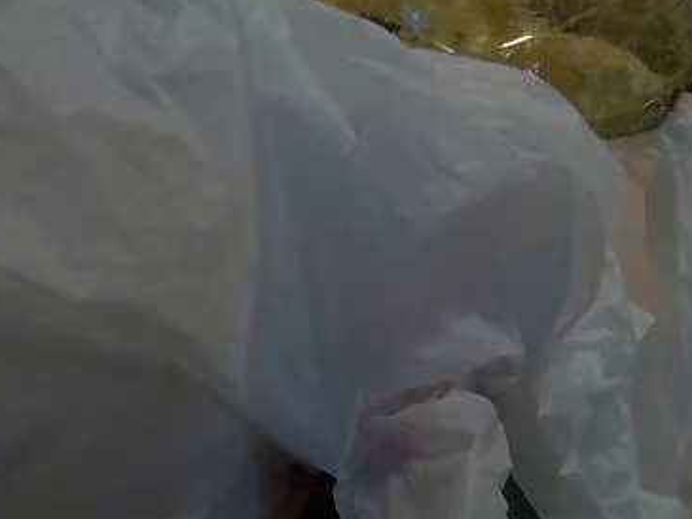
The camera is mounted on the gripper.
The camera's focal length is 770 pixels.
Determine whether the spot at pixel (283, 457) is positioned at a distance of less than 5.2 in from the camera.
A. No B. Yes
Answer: B
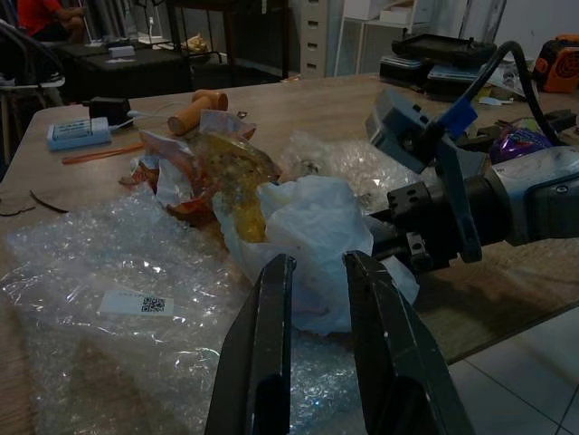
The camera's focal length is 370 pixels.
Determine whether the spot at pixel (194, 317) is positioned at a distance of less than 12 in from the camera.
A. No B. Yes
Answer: B
